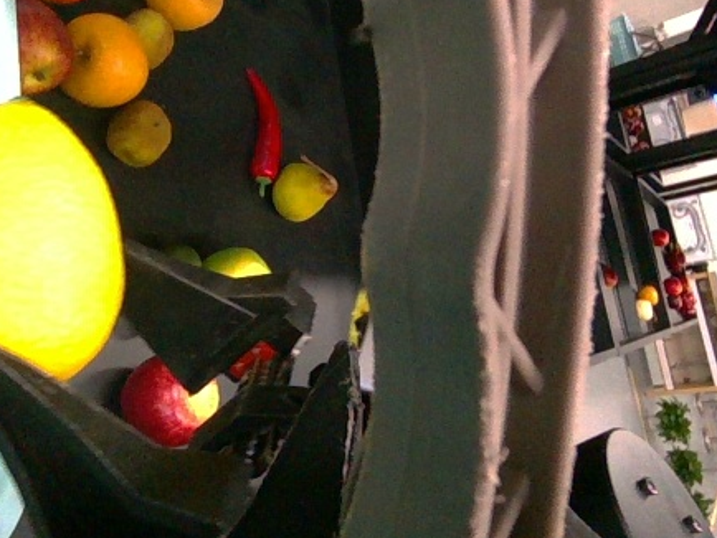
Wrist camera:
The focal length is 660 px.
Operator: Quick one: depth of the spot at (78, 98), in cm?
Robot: 55.0
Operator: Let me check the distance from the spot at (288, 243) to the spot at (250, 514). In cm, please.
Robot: 74.3
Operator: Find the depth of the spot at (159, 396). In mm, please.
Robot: 521
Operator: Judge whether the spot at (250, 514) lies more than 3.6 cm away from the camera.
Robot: yes
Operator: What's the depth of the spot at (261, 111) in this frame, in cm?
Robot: 78.6
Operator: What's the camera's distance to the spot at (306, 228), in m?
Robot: 0.843
